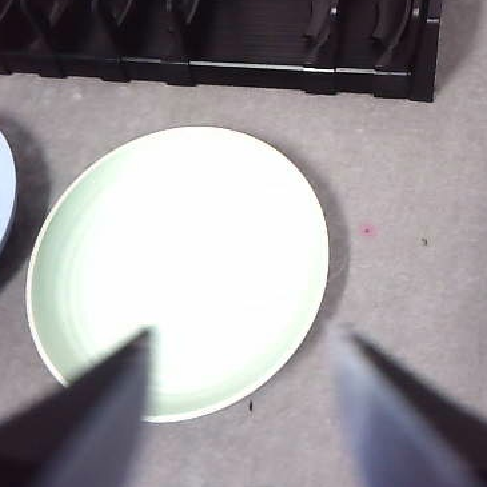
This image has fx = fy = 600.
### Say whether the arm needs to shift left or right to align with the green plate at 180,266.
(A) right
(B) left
(B)

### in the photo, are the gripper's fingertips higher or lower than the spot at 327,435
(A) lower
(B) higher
(B)

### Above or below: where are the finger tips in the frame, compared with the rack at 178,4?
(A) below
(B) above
(A)

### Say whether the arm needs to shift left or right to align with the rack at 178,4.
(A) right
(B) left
(B)

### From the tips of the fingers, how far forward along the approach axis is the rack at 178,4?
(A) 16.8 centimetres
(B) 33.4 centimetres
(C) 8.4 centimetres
(B)

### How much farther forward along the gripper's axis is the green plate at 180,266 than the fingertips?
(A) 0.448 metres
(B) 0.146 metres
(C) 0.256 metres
(C)

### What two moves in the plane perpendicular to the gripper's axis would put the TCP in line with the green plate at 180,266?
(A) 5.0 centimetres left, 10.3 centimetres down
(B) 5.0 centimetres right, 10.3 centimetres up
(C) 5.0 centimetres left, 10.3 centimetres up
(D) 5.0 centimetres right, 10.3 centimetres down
(A)

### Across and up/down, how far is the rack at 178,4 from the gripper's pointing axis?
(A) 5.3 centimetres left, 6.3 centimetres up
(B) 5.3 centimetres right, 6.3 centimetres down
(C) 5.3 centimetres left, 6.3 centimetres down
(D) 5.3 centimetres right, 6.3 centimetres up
(A)

